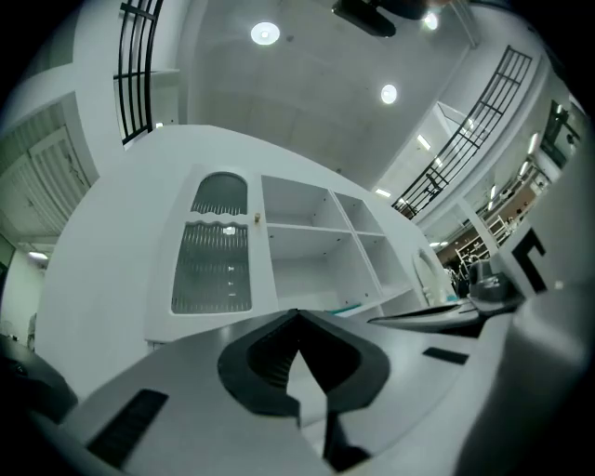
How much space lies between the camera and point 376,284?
0.487 metres

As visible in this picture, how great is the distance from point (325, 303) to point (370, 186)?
576.1 centimetres

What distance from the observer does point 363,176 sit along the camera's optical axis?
5.057m

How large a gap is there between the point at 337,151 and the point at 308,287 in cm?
560.8

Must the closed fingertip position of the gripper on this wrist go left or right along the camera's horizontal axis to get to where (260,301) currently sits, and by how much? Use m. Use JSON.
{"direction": "left", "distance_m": 0.089}

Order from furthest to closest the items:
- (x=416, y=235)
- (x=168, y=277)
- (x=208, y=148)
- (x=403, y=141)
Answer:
(x=403, y=141) → (x=416, y=235) → (x=208, y=148) → (x=168, y=277)

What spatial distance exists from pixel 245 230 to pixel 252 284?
16.5 centimetres

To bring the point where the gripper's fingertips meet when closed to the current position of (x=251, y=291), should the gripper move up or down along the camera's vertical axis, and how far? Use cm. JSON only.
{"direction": "down", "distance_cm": 6.7}

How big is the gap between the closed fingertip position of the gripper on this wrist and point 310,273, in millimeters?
598

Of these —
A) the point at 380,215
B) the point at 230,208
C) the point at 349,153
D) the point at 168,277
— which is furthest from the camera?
the point at 349,153

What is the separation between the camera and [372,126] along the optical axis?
3866 millimetres

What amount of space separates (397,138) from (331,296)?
5.658 metres

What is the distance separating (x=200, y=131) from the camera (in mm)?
1367

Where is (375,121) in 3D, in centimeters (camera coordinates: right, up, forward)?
(276.3, 413.9, 364.4)

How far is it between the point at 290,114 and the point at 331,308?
16.952 feet

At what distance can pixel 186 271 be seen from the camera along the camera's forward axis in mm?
277

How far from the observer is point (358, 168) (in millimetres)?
5090

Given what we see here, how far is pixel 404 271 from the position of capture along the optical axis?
0.610m

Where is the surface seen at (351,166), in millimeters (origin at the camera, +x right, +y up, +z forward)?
(2328, 3036, 5235)

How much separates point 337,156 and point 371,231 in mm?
5312

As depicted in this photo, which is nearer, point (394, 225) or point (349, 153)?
point (394, 225)

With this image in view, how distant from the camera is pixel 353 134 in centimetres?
416.0

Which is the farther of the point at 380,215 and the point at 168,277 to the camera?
the point at 380,215

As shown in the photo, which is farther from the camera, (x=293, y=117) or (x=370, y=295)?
(x=293, y=117)

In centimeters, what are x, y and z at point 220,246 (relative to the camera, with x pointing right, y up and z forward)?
(-19.9, -1.9, 34.7)

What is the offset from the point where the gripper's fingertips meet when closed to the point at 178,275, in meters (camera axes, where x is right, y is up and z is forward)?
(-0.277, -0.030, 0.154)

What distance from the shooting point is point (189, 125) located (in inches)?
55.86
